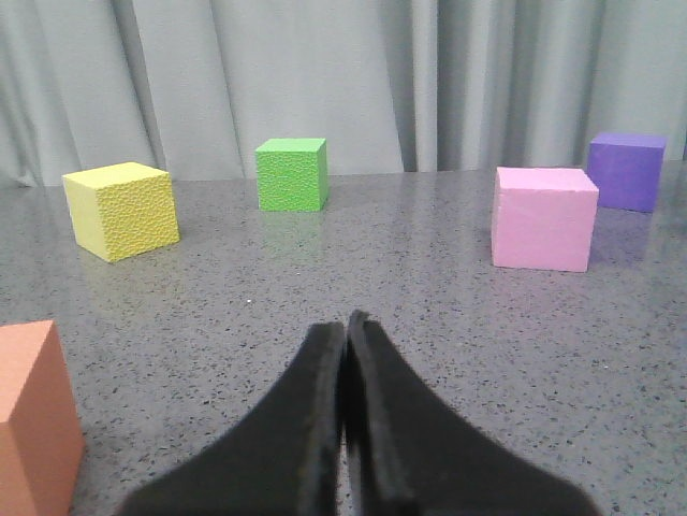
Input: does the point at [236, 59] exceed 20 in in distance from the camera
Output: yes
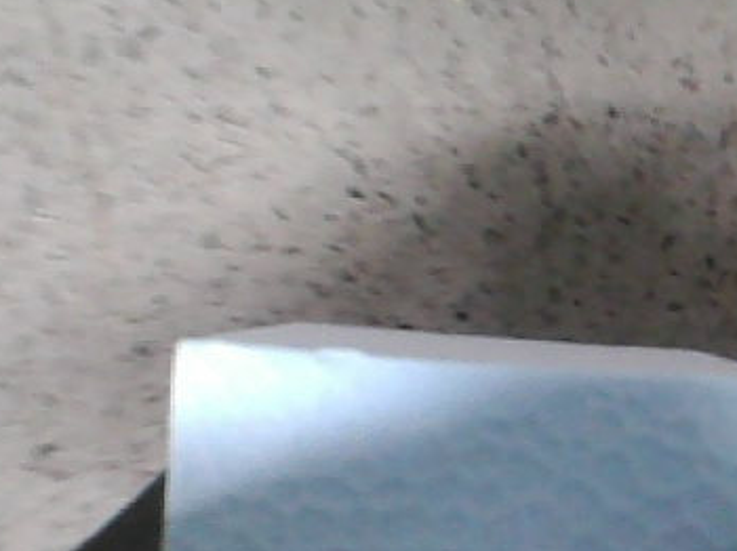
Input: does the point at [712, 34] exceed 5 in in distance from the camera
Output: yes
